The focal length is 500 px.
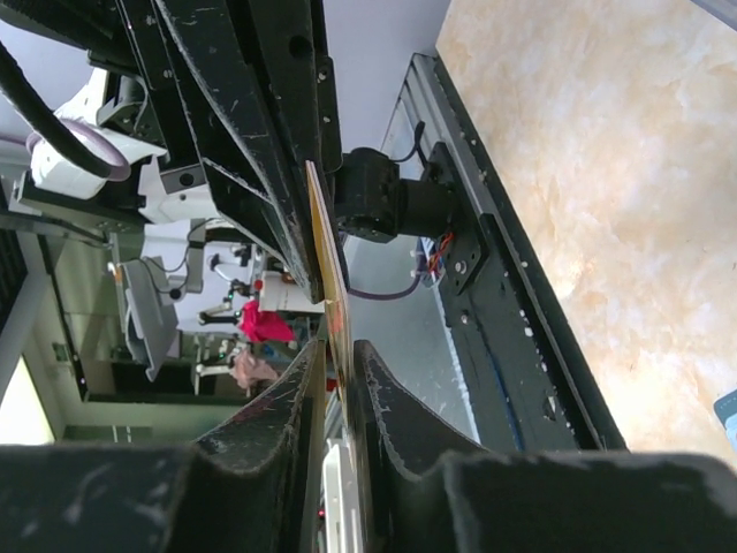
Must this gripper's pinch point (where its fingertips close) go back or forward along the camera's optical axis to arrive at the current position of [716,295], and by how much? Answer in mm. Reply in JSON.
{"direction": "forward", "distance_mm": 116}

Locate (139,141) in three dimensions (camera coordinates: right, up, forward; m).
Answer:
(-0.160, 0.094, 0.342)

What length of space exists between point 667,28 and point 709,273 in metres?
0.156

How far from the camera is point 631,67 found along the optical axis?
33.5cm

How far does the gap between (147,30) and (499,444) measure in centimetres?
40.2

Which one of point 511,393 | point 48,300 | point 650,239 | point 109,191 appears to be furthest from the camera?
point 48,300

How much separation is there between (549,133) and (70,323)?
489.2 centimetres

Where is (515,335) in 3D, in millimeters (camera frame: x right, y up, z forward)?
(127, -51, 436)

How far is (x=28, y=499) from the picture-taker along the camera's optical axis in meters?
0.030

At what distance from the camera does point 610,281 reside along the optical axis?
0.336 m

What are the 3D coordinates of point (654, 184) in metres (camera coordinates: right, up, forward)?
(0.175, 0.056, 0.309)

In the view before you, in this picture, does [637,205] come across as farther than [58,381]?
No

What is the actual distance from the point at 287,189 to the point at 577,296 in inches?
10.97

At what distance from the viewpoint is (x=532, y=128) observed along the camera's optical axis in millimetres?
440

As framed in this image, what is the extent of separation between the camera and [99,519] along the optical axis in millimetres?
32

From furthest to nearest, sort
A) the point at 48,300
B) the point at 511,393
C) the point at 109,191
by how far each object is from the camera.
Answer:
the point at 48,300, the point at 109,191, the point at 511,393

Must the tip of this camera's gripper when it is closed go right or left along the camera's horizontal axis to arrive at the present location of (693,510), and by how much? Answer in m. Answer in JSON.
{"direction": "right", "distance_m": 0.029}

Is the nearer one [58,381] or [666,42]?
[666,42]

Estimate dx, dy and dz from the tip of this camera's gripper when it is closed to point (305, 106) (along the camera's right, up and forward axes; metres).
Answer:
(-0.012, 0.077, 0.014)

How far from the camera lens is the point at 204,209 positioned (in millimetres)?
507

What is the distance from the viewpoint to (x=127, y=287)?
2.501 feet

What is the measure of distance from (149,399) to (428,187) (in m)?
4.503

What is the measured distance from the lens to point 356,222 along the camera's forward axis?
1.674ft

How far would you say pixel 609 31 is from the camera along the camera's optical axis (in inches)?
14.05

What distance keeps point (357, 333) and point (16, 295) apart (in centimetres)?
443.9

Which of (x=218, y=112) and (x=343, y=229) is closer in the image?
(x=218, y=112)

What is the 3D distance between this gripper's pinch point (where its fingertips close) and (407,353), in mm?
530
